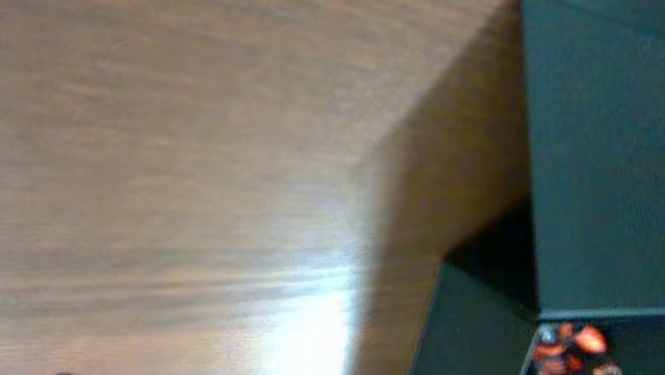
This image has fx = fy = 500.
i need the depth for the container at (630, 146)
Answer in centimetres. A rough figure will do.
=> 30cm.
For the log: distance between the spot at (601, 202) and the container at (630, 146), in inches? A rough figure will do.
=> 2in.
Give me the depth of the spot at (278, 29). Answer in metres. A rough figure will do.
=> 0.24m.
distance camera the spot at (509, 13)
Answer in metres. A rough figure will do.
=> 0.29m.
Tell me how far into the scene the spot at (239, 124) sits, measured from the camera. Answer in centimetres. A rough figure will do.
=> 24cm.
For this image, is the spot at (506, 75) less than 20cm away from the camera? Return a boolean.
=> False
